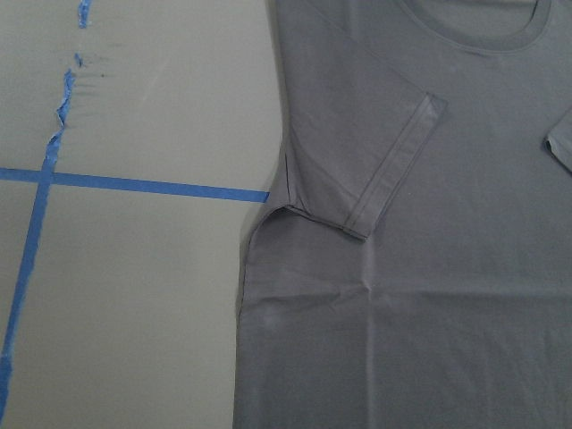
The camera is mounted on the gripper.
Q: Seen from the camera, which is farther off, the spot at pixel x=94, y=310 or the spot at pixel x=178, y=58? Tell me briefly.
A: the spot at pixel x=178, y=58
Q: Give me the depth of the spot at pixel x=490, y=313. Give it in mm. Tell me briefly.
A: Depth: 360mm.
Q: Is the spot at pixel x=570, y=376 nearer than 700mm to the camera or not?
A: Yes
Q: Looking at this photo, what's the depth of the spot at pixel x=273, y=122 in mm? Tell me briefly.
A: 379mm from the camera.
